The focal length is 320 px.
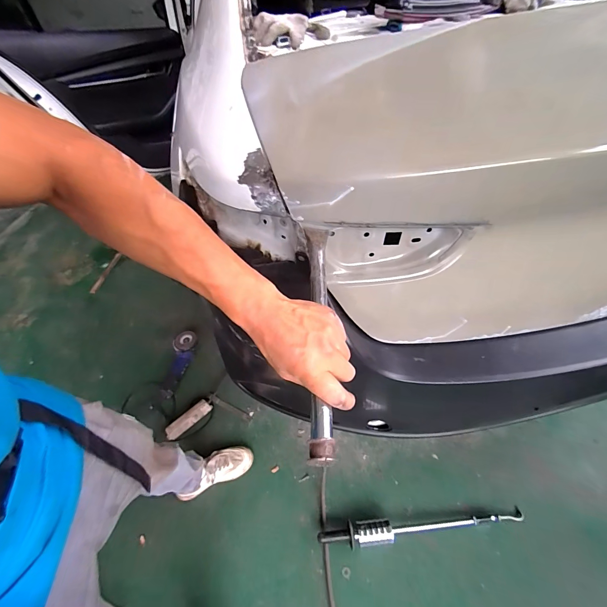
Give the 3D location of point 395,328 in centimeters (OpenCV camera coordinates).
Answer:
(16.6, 4.5, 58.2)

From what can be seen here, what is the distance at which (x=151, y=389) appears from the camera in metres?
1.411

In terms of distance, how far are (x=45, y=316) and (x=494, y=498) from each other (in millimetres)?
2295

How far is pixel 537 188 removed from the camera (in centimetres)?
40.5

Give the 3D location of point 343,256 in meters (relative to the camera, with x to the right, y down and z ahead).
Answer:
(0.066, -0.078, 0.534)

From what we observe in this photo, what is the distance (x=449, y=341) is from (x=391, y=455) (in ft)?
2.325

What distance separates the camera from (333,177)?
41.0cm

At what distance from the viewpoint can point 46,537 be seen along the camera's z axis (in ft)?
1.267

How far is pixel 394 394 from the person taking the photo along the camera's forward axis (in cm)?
65.2

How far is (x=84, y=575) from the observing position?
17.67 inches

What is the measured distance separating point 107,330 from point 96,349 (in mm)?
120

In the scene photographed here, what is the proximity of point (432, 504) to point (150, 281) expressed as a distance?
69.72 inches

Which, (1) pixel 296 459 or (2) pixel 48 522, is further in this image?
(1) pixel 296 459

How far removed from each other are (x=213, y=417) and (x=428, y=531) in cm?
83.7

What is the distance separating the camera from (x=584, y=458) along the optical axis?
110.1 cm

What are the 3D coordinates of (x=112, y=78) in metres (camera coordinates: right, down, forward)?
(-0.968, -1.138, 1.635)

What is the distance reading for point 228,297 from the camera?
1.084ft

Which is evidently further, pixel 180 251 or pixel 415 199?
pixel 415 199

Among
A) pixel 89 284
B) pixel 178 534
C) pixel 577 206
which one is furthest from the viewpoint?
pixel 89 284

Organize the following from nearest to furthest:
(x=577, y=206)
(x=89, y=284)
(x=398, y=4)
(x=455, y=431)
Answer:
(x=577, y=206) → (x=398, y=4) → (x=455, y=431) → (x=89, y=284)

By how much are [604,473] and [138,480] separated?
141.3 centimetres

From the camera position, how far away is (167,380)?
4.614ft

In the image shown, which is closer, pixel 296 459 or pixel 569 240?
pixel 569 240
